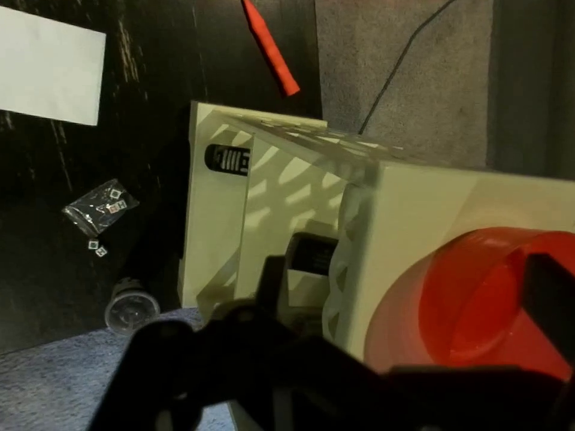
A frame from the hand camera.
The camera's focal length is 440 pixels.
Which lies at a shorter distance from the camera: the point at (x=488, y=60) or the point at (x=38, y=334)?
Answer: The point at (x=38, y=334).
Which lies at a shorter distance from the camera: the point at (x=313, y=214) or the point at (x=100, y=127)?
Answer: The point at (x=313, y=214).
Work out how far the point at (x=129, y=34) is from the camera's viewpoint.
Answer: 85.1 cm.
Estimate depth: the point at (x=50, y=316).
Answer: 94.3 cm.
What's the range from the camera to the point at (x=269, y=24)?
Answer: 92.6 cm.
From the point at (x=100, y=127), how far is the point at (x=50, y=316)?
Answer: 40.2 cm.
